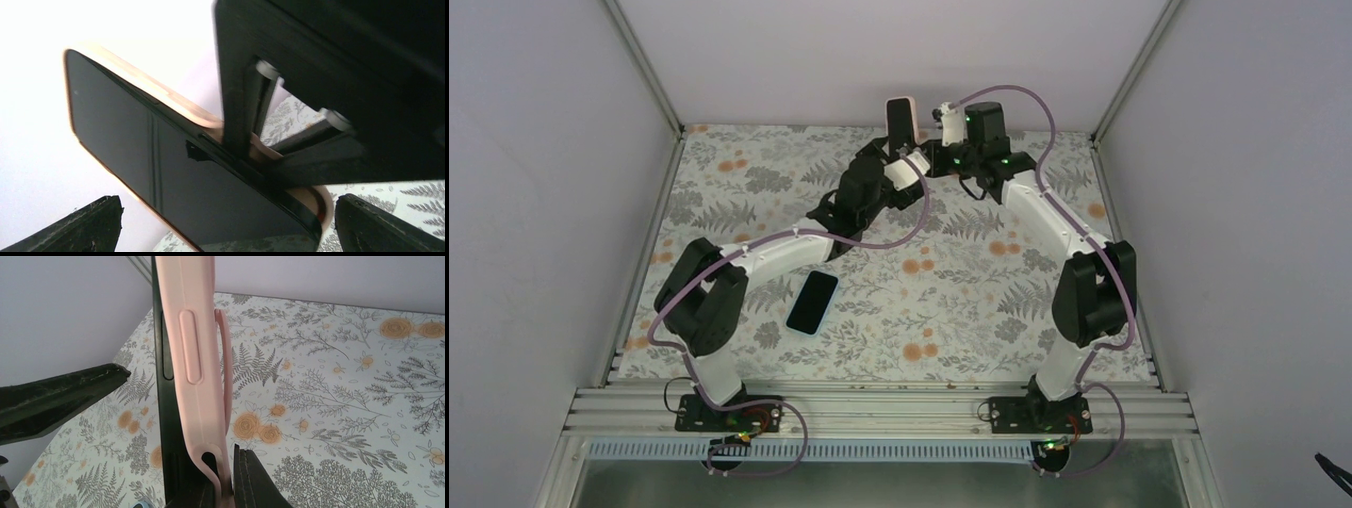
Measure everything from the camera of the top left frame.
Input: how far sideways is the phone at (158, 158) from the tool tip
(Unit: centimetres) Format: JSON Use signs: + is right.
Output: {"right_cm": -3}
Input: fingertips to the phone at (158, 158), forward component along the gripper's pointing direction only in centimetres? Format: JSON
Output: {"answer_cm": 2}
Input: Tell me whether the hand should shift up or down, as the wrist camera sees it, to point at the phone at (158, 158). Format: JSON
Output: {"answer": "up"}
